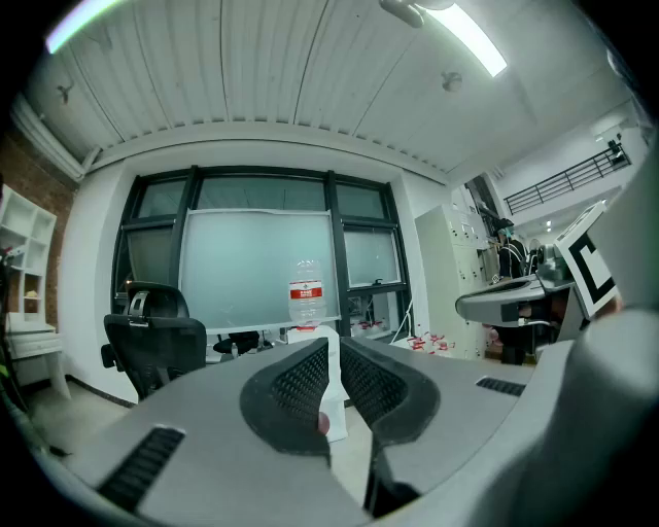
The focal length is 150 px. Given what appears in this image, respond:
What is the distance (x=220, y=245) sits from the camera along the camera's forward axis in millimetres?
1340

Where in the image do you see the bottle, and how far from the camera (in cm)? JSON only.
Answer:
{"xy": [305, 293], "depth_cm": 88.8}

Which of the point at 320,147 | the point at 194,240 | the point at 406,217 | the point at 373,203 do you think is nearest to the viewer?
the point at 194,240

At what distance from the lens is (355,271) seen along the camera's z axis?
1737mm

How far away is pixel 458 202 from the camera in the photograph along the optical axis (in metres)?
2.35

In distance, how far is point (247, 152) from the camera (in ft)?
4.41

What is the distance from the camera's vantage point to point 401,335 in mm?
1768

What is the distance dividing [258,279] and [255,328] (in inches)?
18.67

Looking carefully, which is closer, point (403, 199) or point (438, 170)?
point (403, 199)

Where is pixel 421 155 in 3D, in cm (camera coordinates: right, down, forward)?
(137.4, -160.1, 187.1)

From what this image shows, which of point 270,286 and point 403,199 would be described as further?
point 403,199

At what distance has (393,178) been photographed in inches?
79.35

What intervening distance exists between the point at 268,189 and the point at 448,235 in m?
2.02

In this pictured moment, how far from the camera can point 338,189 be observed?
1927 millimetres

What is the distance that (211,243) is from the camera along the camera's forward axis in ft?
4.30

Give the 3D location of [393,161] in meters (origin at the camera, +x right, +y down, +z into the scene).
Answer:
(0.863, -1.375, 1.808)

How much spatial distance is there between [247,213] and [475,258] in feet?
8.36

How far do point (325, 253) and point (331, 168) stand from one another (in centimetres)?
110.1
